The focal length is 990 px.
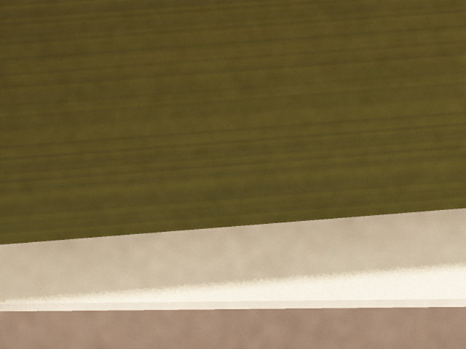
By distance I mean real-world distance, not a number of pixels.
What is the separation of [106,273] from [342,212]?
10.1 cm

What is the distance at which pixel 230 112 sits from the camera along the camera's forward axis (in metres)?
0.388

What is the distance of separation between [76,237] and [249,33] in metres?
0.110

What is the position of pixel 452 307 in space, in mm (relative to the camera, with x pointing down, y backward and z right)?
(46, -341, 76)

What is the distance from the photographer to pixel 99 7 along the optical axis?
1.212ft

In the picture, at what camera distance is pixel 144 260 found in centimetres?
38.2

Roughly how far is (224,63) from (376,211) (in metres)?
0.090

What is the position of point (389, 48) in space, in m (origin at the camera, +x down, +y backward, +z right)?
(-0.049, -0.382, 0.061)

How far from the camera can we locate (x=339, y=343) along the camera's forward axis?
35.0cm

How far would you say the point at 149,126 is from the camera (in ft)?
1.274

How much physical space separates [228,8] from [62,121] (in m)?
0.079

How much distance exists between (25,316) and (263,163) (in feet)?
0.365

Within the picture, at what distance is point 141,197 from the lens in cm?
39.9

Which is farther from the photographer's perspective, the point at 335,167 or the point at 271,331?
the point at 335,167

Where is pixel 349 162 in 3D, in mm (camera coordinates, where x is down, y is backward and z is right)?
(-5, -399, 47)

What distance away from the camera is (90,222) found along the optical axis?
0.402 m

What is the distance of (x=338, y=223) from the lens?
15.88 inches

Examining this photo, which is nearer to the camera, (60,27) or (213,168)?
(60,27)

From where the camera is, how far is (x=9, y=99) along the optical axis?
0.381 meters

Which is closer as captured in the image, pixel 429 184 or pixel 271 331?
pixel 271 331

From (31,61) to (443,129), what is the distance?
0.165m
